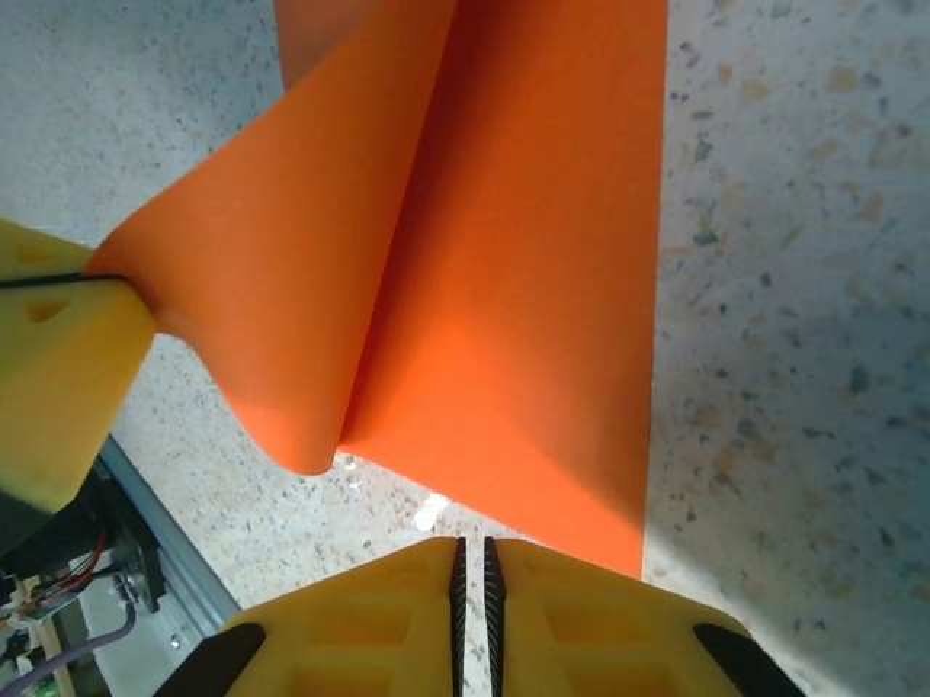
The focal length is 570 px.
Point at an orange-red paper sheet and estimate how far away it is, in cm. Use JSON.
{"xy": [438, 217], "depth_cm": 11.3}
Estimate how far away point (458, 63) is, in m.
0.10
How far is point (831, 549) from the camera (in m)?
0.08
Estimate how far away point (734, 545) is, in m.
0.09
